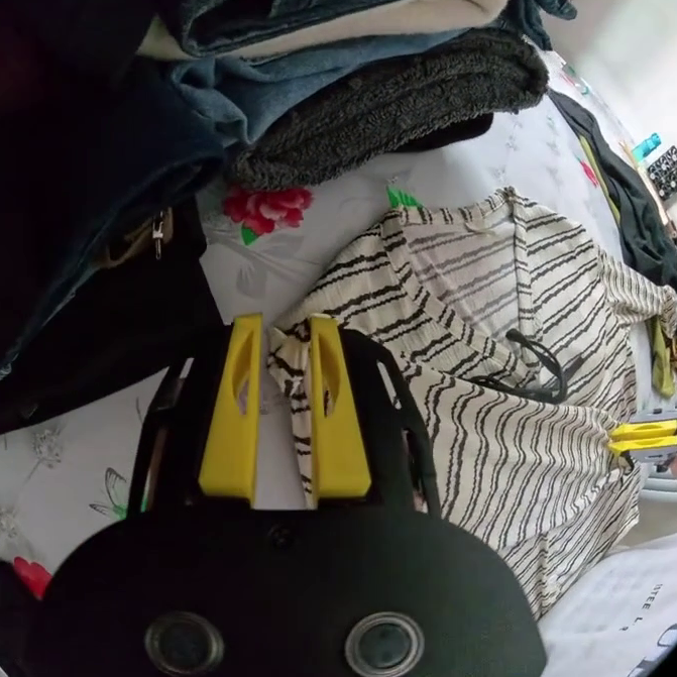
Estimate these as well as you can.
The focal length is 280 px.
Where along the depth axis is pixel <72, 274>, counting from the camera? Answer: Close to 8.4cm.
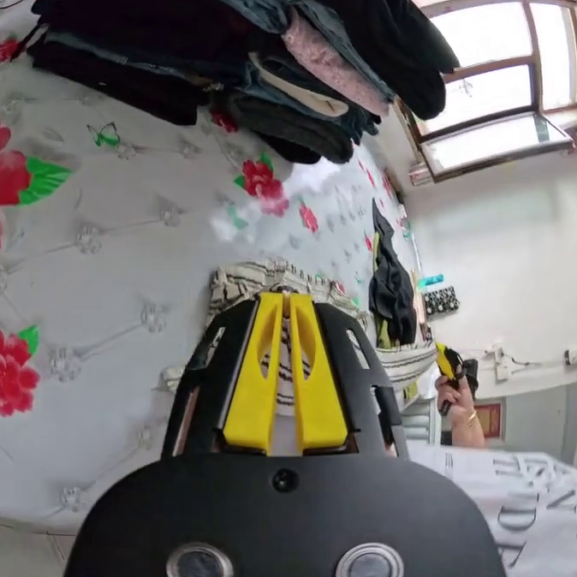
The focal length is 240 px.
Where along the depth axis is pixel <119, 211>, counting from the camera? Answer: Close to 22.7cm.
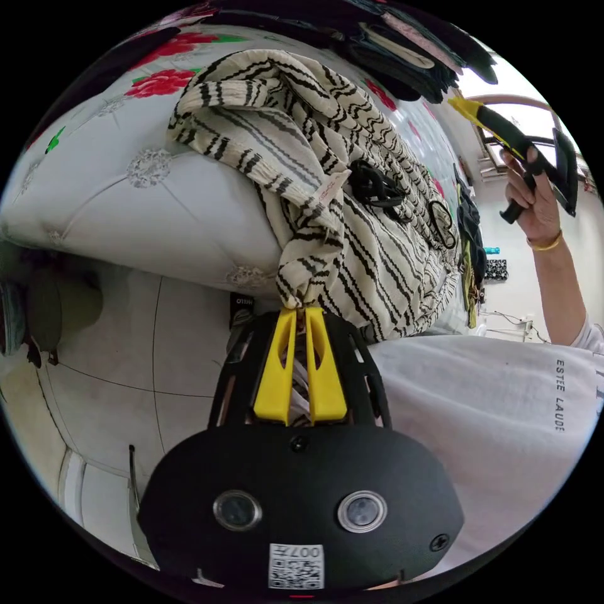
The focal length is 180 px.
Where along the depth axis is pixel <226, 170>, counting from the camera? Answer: Close to 8.9cm.
